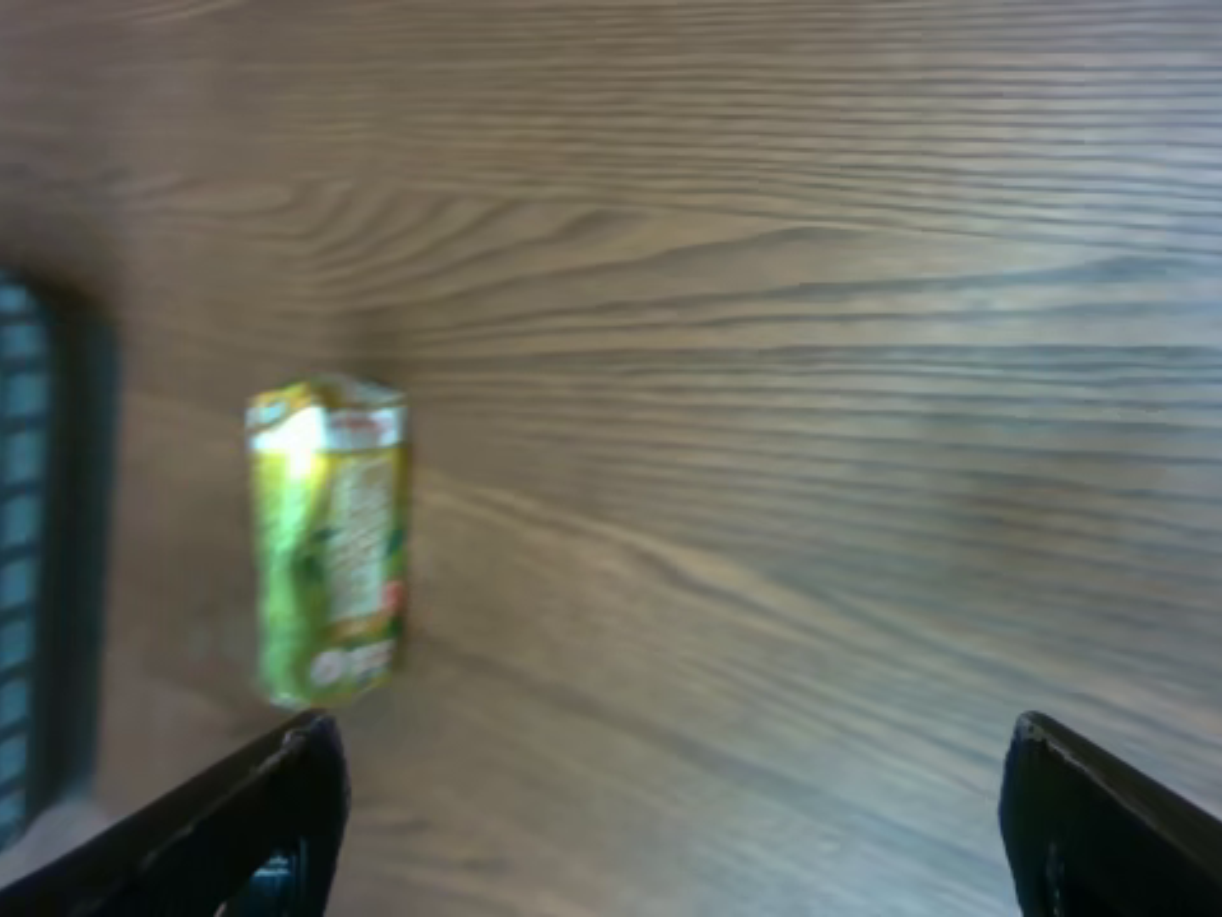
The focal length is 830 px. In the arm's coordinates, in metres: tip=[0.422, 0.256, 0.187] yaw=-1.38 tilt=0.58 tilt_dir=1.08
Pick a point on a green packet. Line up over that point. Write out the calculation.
Green packet: at (329, 436)
Spot straight below the gripper: (946, 526)
Error right in the image: about -0.230 m
Error up in the image: about 0.025 m
Image right, in the arm's axes = (cos(yaw), sin(yaw)) = (cos(-1.38), sin(-1.38)) = (0.190, -0.982)
Image up, in the arm's axes = (-sin(yaw), cos(yaw)) = (0.982, 0.190)
Move = error right * image right + error up * image up = -0.230 * (0.190, -0.982) + 0.025 * (0.982, 0.190) = (-0.019, 0.231) m
New position = tip + move = (0.422, 0.256) + (-0.019, 0.231) = (0.403, 0.487) m
Length of the move = sqrt((-0.019)^2 + 0.231^2) = 0.232 m
Lined up already (within 0.02 m)? 0.232 >= 0.02, so no
